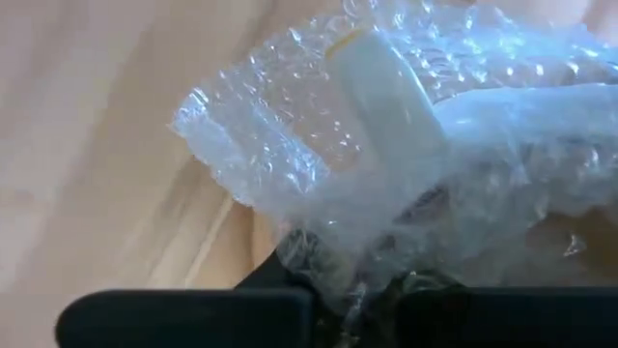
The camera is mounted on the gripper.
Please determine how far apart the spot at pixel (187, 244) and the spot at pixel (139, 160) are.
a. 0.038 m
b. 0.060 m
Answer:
b
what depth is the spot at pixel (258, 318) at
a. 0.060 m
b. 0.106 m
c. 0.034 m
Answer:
c
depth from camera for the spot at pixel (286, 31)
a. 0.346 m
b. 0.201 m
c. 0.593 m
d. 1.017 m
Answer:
b
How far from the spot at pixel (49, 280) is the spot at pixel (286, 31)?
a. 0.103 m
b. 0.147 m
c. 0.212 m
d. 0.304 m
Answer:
c
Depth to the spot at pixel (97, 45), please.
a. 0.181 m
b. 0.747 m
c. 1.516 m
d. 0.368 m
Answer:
a
